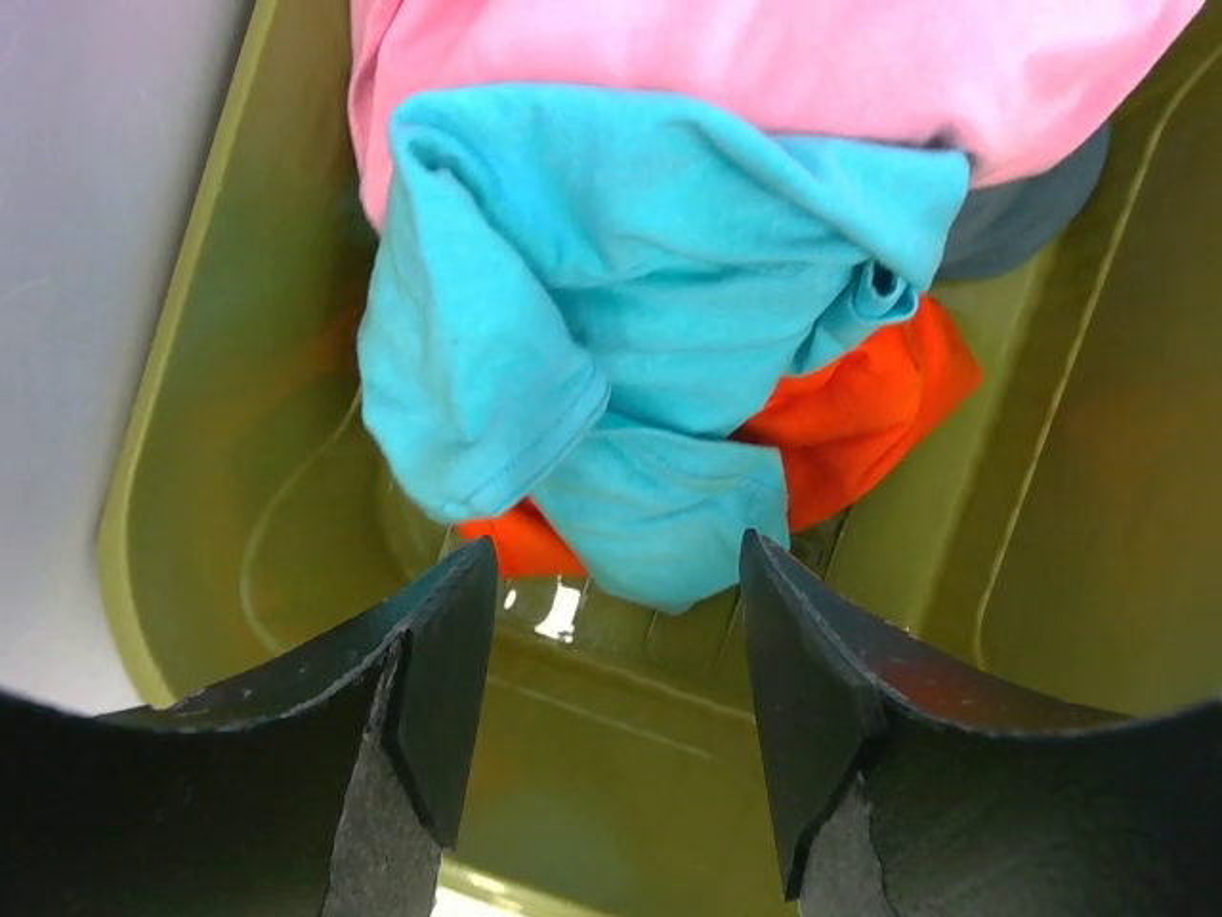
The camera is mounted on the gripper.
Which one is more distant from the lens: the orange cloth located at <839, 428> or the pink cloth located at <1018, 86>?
Probably the orange cloth.
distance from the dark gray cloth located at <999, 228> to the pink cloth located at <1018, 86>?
~0.105 meters
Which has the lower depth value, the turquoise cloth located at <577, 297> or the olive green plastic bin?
I'd say the turquoise cloth.
